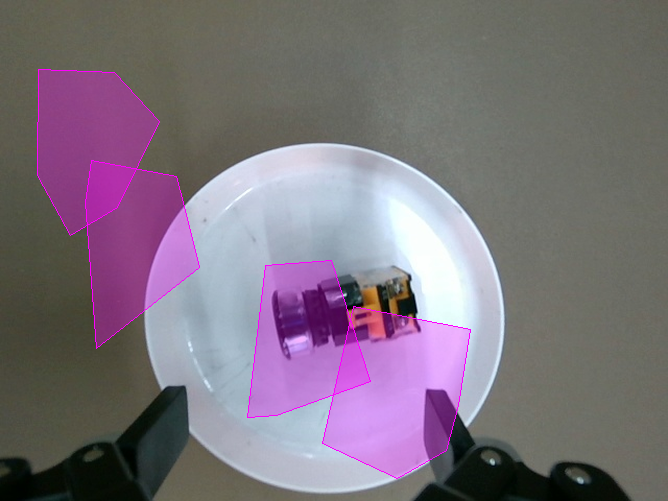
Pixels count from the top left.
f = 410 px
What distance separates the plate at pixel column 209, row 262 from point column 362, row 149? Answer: ~4.0 inches.
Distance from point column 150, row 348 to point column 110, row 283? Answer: ~1.9 inches.
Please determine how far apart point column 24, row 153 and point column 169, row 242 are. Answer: ~3.9 inches.
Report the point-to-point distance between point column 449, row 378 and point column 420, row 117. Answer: ~5.6 inches.
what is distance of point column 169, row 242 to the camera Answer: ~8.4 inches.
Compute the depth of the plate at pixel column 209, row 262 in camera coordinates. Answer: ~8.7 inches.
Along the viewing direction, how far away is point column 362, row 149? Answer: ~7.9 inches.
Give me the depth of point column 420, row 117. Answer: ~8.3 inches.
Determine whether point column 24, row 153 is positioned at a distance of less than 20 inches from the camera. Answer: Yes.
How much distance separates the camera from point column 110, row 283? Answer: ~9.1 inches.
